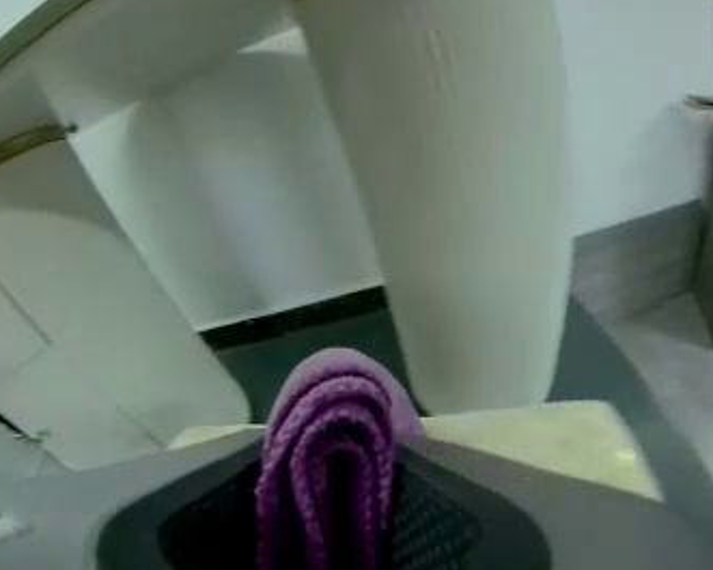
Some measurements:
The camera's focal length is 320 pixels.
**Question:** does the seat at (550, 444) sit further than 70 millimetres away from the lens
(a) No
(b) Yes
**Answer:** b

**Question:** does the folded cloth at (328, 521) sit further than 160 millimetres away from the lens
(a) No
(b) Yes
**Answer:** a

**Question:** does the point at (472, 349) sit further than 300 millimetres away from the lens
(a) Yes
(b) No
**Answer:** a

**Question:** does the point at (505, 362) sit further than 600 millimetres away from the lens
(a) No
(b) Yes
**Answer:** a

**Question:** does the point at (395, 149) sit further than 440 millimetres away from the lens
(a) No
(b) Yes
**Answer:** a

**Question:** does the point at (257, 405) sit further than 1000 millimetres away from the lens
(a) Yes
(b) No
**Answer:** b

